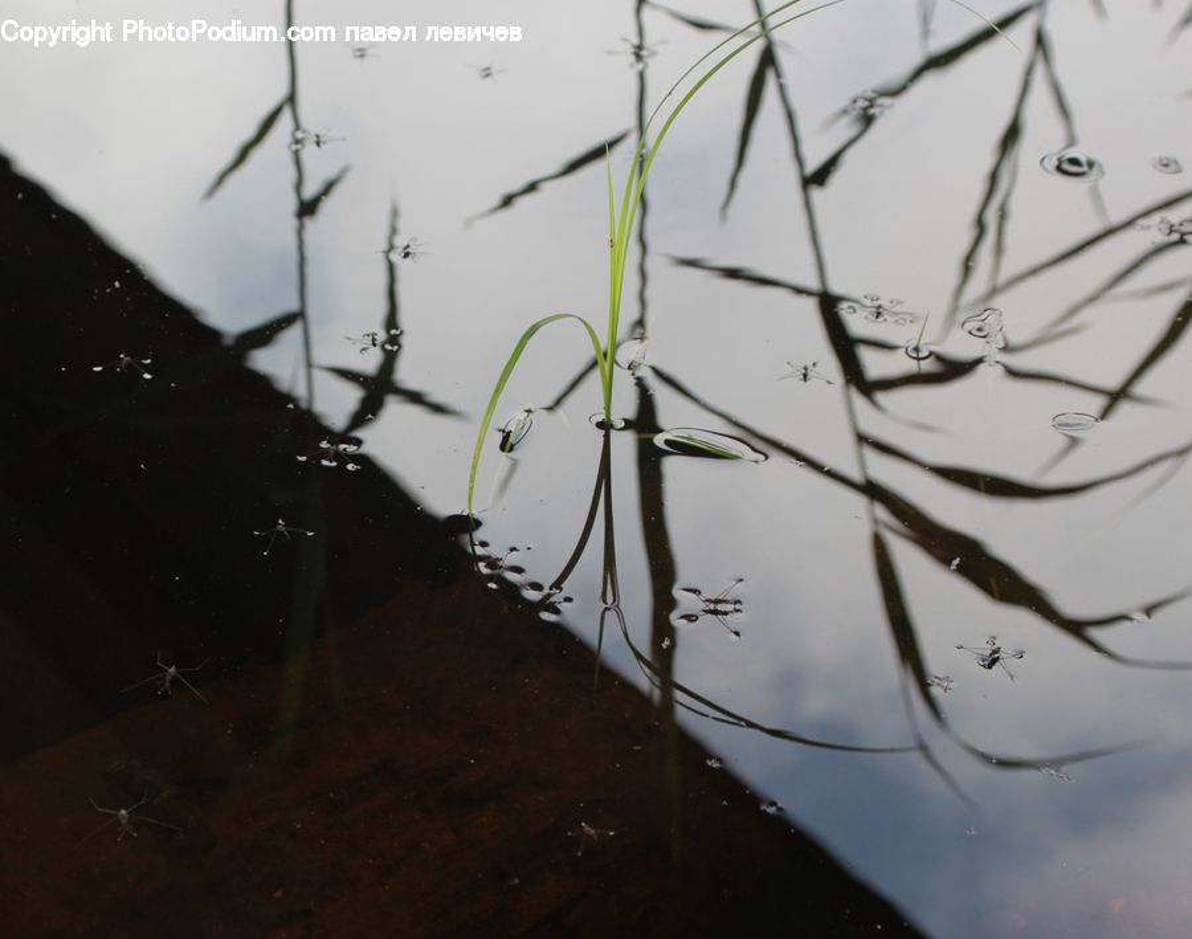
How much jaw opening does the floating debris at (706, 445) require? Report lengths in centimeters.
0.8 centimeters
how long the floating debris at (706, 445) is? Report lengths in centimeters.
3.6 centimeters
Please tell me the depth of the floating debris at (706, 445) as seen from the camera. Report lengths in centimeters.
57.5 centimeters
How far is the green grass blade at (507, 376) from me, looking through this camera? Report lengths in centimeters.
55.3 centimeters
